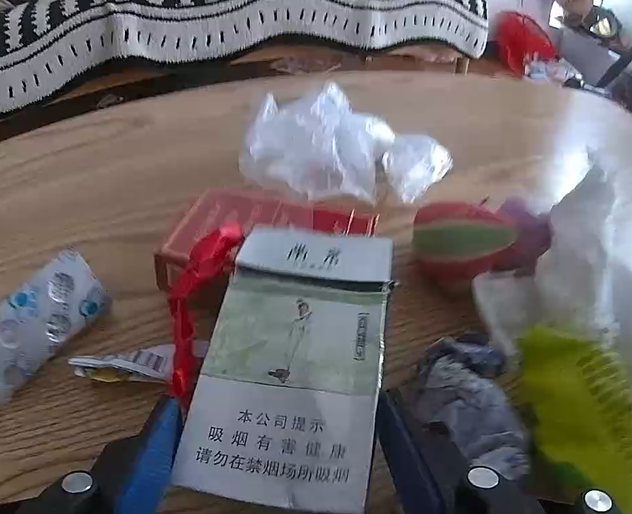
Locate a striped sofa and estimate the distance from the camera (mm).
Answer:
(173, 14), 730 mm

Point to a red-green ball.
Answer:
(460, 250)

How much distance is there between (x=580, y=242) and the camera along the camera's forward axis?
0.527 ft

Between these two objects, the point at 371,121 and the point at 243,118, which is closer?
the point at 371,121

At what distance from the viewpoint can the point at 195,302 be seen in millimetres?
171

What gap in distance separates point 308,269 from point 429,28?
1.12 metres

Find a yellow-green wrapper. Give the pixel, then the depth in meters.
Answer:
(585, 392), 0.111 meters

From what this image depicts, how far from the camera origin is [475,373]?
143 millimetres

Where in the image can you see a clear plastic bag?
(335,149)

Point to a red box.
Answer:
(267,217)

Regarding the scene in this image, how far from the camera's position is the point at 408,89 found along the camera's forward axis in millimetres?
383

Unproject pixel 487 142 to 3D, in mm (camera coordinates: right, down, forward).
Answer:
(148, -99, 327)

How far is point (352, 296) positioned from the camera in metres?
0.14

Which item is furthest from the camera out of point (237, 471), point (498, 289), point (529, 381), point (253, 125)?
point (253, 125)

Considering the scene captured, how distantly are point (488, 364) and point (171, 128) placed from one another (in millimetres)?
268

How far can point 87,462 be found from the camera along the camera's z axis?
0.13 m

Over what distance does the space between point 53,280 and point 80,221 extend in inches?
3.19

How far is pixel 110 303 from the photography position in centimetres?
17.9

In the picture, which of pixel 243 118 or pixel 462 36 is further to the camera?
pixel 462 36

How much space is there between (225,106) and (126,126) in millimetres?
82

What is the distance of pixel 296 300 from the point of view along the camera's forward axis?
0.444ft

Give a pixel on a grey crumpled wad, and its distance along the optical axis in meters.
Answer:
(466, 392), 0.135 meters

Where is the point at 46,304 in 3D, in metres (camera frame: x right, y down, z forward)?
(-0.110, 0.017, 0.144)
